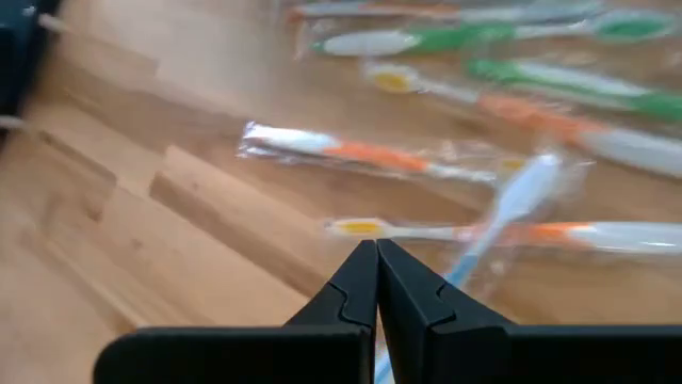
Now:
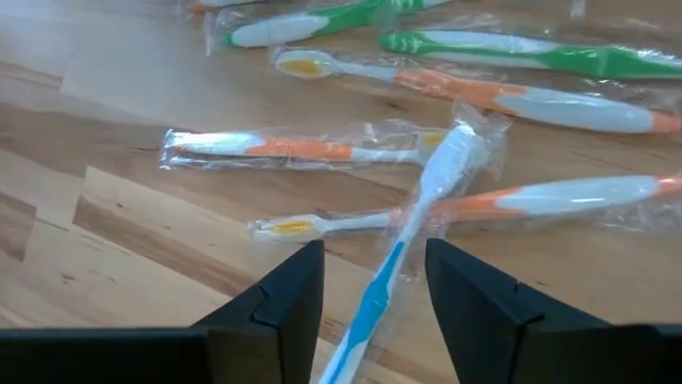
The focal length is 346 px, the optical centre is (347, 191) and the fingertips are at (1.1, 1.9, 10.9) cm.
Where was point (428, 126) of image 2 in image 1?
[508, 152]
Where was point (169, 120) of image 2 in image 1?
[253, 113]
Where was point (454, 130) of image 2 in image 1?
[539, 161]
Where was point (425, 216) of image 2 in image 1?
[497, 236]
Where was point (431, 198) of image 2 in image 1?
[505, 221]
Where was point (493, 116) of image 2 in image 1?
[573, 151]
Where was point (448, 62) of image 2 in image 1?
[532, 93]
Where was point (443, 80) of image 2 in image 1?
[527, 111]
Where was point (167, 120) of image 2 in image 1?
[252, 113]
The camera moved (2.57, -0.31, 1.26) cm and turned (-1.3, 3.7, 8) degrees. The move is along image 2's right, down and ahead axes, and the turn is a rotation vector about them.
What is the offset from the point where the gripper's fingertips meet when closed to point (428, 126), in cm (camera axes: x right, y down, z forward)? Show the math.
In image 1: (508, 152)
Lens distortion: small
Without the rotation = (508, 152) rotated by (1.3, -3.7, -8) degrees = (475, 125)
Shift in x = 475 − 428 = 47 px
Pixels from centre = 475 − 347 = 128 px
Depth = (focal length × move right − pixels from centre × move ahead) ÷ shift = (346 × 2.57 − 128 × 1.26) ÷ 47 = (889.22 − 161.28) ÷ 47 = 727.94 ÷ 47 = 15.5 cm
Right of the camera = (x − centre x) × depth ÷ focal length = (428 − 347) × 15.5 ÷ 346 = 3.6 cm
Down from the camera = (y − centre y) × depth ÷ focal length = (126 − 191) × 15.5 ÷ 346 = -2.9 cm
From the fingertips = (right, down, depth) − fingertips = (3.6, -2.9, 15.5) − (1.1, 1.9, 10.9) = (2.5, -4.8, 4.6) cm
Between the fingers? no
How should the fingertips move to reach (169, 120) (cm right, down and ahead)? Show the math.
In image 1: (253, 113)
Lens distortion: small
Without the rotation = (253, 113) rotated by (1.3, -3.7, -8) degrees = (217, 119)
Shift in x = 217 − 169 = 48 px
Pixels from centre = 217 − 347 = -130 px
Depth = (focal length × move right − pixels from centre × move ahead) ÷ shift = (346 × 2.57 − (-130) × 1.26) ÷ 48 = (889.22 − (-163.8)) ÷ 48 = 1053.02 ÷ 48 = 21.9 cm
Right of the camera ≈ -11.4 cm
Down from the camera ≈ -4.6 cm
From the fingertips = (right, down, depth) − fingertips = (-11.4, -4.6, 21.9) − (1.1, 1.9, 10.9) = (-12.5, -6.5, 11.0) cm
Between the fingers? no
